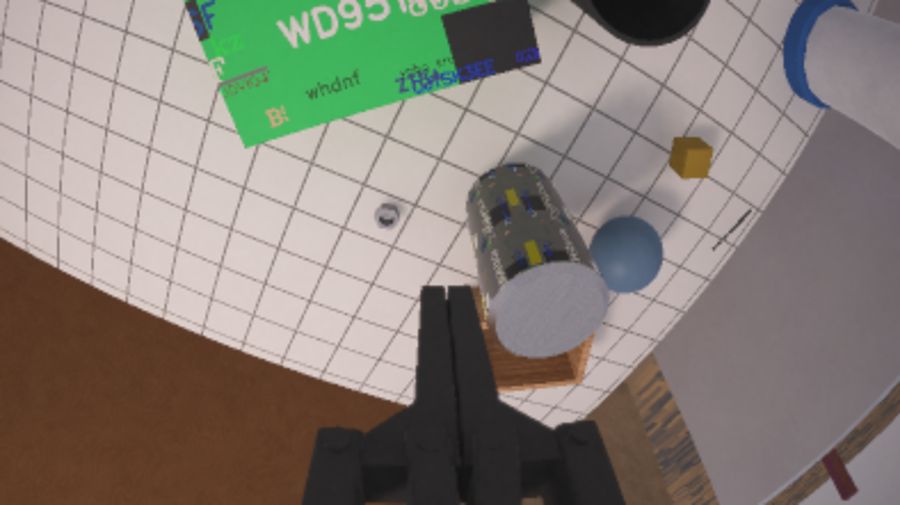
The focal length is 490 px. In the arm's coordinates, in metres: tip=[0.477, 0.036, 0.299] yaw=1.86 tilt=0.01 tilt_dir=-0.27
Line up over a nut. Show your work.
Nut: at (387, 222)
Spot straight below the gripper: (421, 78)
Gap right in the image ≈ -0.022 m
Gap up in the image ≈ -0.103 m
Image right, in the arm's axes = (cos(yaw), sin(yaw)) = (cos(1.86), sin(1.86)) = (-0.285, 0.958)
Image up, in the arm's axes = (-sin(yaw), cos(yaw)) = (-0.958, -0.285)
Move = gap right × image right + gap up × image up = -0.022 × (-0.285, 0.958) + (-0.103) × (-0.958, -0.285) = (0.105, 0.008) m
New position = tip + move = (0.477, 0.036) + (0.105, 0.008) = (0.582, 0.044) m
Distance to move = √(0.105² + 0.008²) = 0.105 m
Lined up before the move (within 0.02 m)? 0.105 ≥ 0.02, so no
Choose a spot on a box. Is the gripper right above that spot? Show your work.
Box: at (364, 12)
Spot straight below the gripper: (421, 78)
Gap right in the image ≈ -0.030 m
Gap up in the image ≈ 0.052 m
Image right, in the arm's axes = (cos(yaw), sin(yaw)) = (cos(1.86), sin(1.86)) = (-0.285, 0.958)
Image up, in the arm's axes = (-sin(yaw), cos(yaw)) = (-0.958, -0.285)
Move = gap right × image right + gap up × image up = -0.030 × (-0.285, 0.958) + 0.052 × (-0.958, -0.285) = (-0.041, -0.044) m
New position = tip + move = (0.477, 0.036) + (-0.041, -0.044) = (0.436, -0.008) m
Distance to move = √((-0.041)² + (-0.044)²) = 0.060 m
Lined up (within 0.02 m)? 0.060 ≥ 0.02, so no
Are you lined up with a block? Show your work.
Block: at (690, 156)
Spot straight below the gripper: (421, 78)
Gap right in the image ≈ 0.190 m
Gap up in the image ≈ -0.040 m
Image right, in the arm's axes = (cos(yaw), sin(yaw)) = (cos(1.86), sin(1.86)) = (-0.285, 0.958)
Image up, in the arm's axes = (-sin(yaw), cos(yaw)) = (-0.958, -0.285)
Move = gap right × image right + gap up × image up = 0.190 × (-0.285, 0.958) + (-0.040) × (-0.958, -0.285) = (-0.016, 0.193) m
New position = tip + move = (0.477, 0.036) + (-0.016, 0.193) = (0.461, 0.229) m
Distance to move = √((-0.016)² + 0.193²) = 0.194 m
Lined up (within 0.02 m)? 0.194 ≥ 0.02, so no
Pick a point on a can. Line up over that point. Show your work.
Can: at (533, 263)
Spot straight below the gripper: (421, 78)
Gap right in the image ≈ 0.053 m
Gap up in the image ≈ -0.058 m
Image right, in the arm's axes = (cos(yaw), sin(yaw)) = (cos(1.86), sin(1.86)) = (-0.285, 0.958)
Image up, in the arm's axes = (-sin(yaw), cos(yaw)) = (-0.958, -0.285)
Move = gap right × image right + gap up × image up = 0.053 × (-0.285, 0.958) + (-0.058) × (-0.958, -0.285) = (0.040, 0.067) m
New position = tip + move = (0.477, 0.036) + (0.040, 0.067) = (0.517, 0.103) m
Distance to move = √(0.040² + 0.067²) = 0.078 m
Lined up before the move (within 0.02 m)? 0.078 ≥ 0.02, so no
